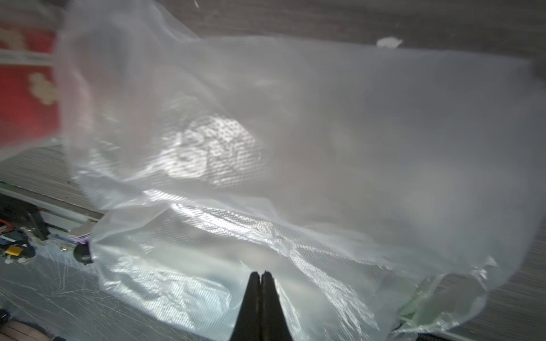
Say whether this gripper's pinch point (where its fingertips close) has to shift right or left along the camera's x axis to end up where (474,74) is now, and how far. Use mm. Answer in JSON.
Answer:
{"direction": "right", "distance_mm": 116}

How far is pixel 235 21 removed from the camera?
0.121m

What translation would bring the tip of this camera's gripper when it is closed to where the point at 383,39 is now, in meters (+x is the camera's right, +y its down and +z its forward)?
(0.068, -0.121, 0.013)

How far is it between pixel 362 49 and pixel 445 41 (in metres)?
0.041

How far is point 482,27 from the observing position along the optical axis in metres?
0.098

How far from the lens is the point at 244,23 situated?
0.394 ft

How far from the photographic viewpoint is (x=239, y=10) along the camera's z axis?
11.8 centimetres

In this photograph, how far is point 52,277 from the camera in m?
0.363

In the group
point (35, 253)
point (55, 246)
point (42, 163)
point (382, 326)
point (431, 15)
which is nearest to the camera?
point (431, 15)

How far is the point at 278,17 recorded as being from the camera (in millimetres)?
115

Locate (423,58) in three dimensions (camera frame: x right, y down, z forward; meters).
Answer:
(0.090, -0.060, 0.108)

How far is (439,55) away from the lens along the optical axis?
0.347 ft

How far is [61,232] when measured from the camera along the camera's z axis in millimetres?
289

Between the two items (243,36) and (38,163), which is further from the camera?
(38,163)

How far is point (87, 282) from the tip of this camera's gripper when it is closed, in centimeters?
41.7

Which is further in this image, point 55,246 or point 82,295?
point 82,295

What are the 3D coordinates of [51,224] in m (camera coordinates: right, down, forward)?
(-0.315, 0.073, 0.285)

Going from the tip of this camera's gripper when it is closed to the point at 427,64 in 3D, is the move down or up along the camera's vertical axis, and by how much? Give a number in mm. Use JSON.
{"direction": "up", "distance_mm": 107}

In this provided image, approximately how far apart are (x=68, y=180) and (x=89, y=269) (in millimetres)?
173

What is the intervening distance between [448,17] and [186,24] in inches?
5.89

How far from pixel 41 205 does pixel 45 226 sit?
0.042 metres

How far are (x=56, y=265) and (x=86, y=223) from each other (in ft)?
0.593

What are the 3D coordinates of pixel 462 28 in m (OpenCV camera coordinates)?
(0.104, -0.070, 0.100)

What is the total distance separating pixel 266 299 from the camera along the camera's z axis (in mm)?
73

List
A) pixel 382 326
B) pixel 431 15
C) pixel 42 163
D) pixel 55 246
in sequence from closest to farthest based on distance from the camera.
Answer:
pixel 431 15 < pixel 382 326 < pixel 42 163 < pixel 55 246

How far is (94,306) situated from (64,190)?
28.2 cm

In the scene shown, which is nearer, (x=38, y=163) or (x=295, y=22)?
(x=295, y=22)
